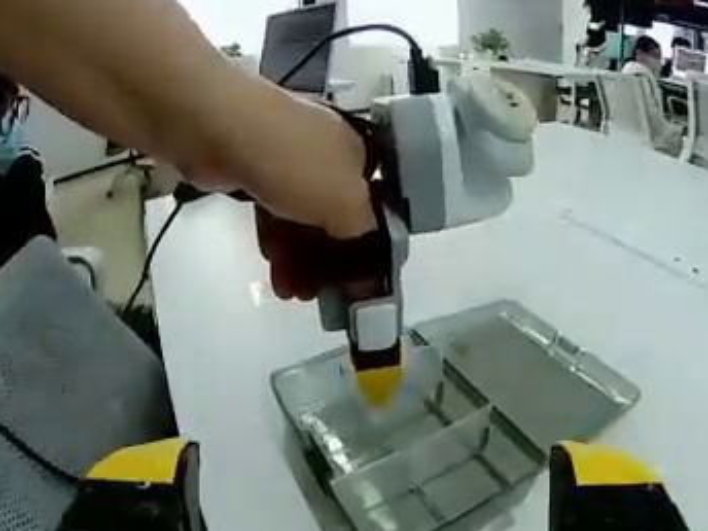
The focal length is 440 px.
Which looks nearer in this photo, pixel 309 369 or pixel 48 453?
pixel 48 453

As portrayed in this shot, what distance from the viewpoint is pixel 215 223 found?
666mm

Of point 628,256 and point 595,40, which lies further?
point 595,40

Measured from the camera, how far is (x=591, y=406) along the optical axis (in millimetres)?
278

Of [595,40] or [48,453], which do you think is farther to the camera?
[595,40]

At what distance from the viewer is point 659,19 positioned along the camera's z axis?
77.07 inches

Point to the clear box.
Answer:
[412,443]

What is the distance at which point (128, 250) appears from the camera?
92.34 inches

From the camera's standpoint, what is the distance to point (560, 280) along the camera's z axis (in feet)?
1.502

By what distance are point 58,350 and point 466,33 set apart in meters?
5.699

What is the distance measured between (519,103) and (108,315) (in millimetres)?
368

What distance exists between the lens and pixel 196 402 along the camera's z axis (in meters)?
0.339

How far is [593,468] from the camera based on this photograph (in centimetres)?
8.5

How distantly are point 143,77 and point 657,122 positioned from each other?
2301mm

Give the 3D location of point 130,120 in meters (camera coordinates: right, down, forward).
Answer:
(-0.094, -0.060, 0.157)

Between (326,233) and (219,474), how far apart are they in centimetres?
19.8

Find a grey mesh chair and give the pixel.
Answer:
(58, 363)

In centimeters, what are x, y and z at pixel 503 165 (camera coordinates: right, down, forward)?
(6.9, -4.6, 19.0)

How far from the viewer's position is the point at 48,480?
18.3 cm
